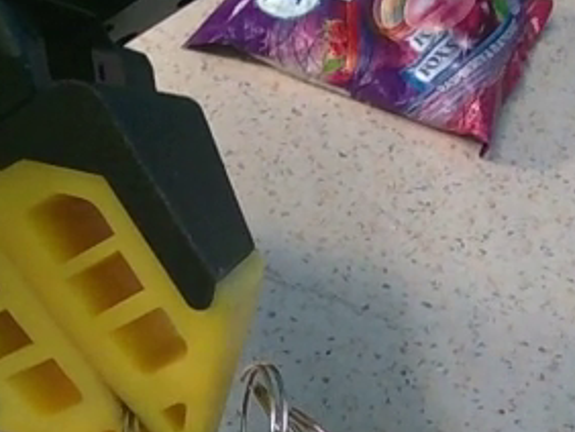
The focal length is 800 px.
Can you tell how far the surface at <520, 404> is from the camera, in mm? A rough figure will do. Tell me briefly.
Somewhere near 325 mm.
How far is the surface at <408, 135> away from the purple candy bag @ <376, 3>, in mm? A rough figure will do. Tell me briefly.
About 72 mm apart.
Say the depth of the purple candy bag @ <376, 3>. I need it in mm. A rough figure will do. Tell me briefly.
Estimated at 437 mm.
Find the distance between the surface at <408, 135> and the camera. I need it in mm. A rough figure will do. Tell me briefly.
421 mm, roughly.
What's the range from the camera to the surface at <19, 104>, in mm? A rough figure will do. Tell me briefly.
Roughly 106 mm.
